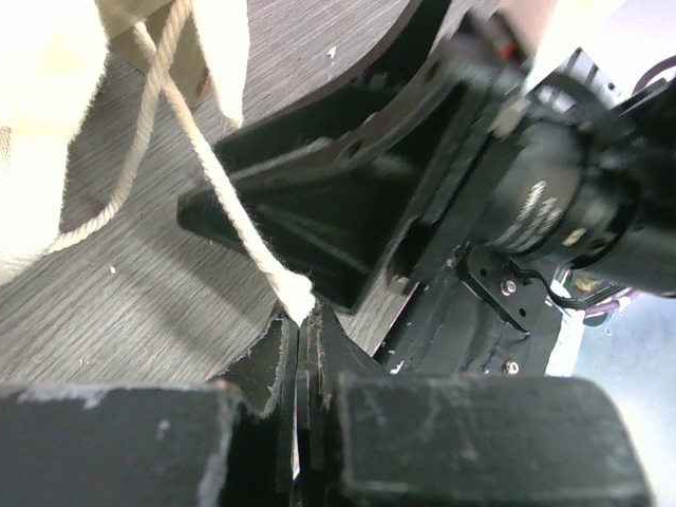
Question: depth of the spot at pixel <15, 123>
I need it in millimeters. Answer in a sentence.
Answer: In this image, the depth of the spot at pixel <15, 123> is roughly 88 mm.

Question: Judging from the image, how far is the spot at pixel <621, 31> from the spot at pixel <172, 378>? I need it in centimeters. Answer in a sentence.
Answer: The actual distance between the spot at pixel <621, 31> and the spot at pixel <172, 378> is close to 62.6 cm.

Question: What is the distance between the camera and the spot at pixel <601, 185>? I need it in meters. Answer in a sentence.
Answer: From the viewpoint of this photo, the spot at pixel <601, 185> is 0.164 m away.

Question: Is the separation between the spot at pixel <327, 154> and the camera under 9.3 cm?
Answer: No.

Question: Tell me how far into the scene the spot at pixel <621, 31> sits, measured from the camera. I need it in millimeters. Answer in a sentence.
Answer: In camera coordinates, the spot at pixel <621, 31> has a depth of 552 mm.

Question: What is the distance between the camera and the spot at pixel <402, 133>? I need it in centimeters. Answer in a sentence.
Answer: The distance between the lens and the spot at pixel <402, 133> is 13.3 cm.

